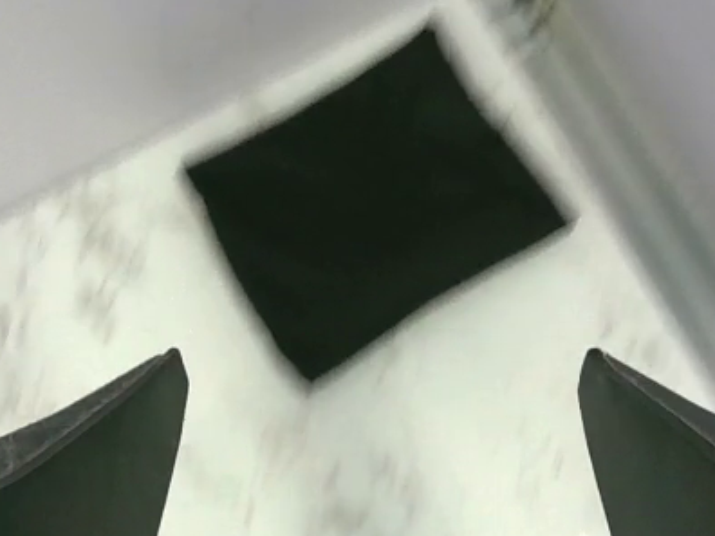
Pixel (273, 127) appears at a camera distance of 57.1 centimeters.
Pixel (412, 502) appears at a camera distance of 46.8 centimeters.
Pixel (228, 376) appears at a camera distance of 51.9 centimeters.
